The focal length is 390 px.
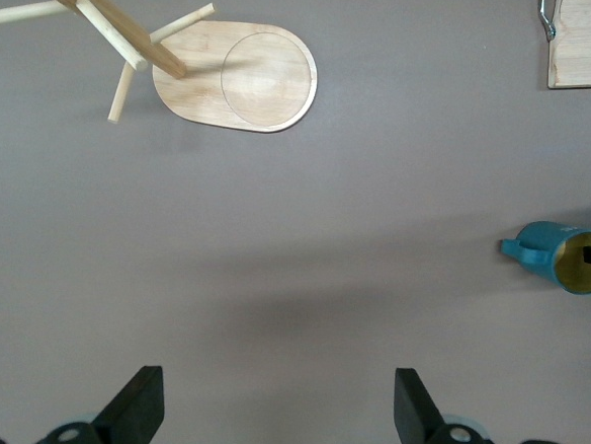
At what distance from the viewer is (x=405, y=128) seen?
0.528 m

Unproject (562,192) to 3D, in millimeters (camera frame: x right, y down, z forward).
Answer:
(372, -42, 534)

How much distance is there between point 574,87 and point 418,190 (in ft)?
0.792

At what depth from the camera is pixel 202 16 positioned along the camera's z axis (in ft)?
1.261

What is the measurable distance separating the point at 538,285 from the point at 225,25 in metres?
0.564

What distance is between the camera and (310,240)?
55.7 centimetres

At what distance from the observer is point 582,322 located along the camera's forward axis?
22.16 inches

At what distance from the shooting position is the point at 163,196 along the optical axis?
1.816 ft

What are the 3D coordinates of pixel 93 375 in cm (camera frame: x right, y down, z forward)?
(-30.8, 23.4, 59.9)

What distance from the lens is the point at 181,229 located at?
0.560 meters

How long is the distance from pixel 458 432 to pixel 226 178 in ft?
1.575

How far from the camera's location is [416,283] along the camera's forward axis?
0.561 m

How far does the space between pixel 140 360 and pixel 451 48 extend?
2.055ft

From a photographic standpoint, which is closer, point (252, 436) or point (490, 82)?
point (490, 82)

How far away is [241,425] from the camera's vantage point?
60.5 centimetres

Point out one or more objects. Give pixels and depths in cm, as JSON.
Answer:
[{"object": "cup", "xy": [562, 257], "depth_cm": 50.9}]

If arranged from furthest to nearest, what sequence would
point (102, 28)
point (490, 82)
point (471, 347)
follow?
point (471, 347) > point (490, 82) > point (102, 28)

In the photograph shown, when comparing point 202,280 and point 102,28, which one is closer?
point 102,28
